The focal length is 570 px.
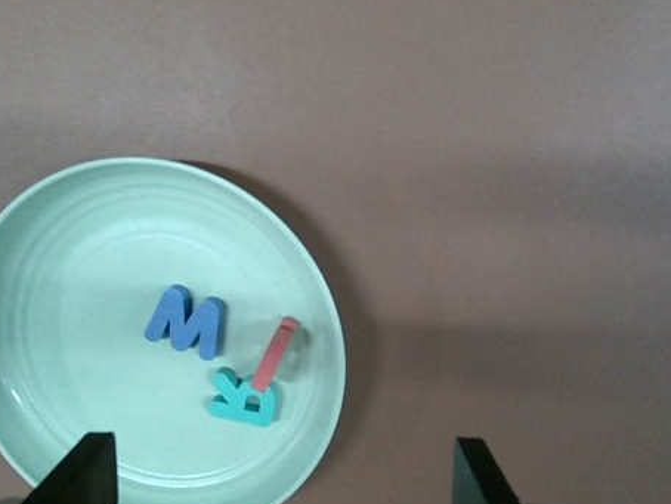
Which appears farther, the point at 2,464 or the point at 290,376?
the point at 2,464

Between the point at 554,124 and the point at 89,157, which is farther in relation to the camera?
the point at 89,157

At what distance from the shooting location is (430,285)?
29.0 centimetres

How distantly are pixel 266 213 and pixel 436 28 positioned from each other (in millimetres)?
118

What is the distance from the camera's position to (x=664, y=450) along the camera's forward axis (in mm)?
296

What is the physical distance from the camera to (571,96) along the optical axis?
269mm

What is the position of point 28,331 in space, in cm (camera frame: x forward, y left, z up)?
(30.6, 16.6, -4.3)

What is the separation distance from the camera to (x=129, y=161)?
264 mm

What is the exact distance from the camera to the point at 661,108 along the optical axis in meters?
0.27

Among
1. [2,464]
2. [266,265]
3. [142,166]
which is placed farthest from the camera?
[2,464]

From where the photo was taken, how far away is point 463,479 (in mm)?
139

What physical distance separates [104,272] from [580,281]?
243 mm

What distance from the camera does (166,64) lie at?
281 millimetres

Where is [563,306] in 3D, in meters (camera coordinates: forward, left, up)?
(0.287, -0.113, -0.027)

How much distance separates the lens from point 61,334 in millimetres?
308

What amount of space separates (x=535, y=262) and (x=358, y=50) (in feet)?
0.44

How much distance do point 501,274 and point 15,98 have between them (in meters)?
0.26

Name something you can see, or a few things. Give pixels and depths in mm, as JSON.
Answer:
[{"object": "teal letter", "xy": [244, 401], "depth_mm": 298}, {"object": "mint green plate", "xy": [22, 287], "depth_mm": 299}]
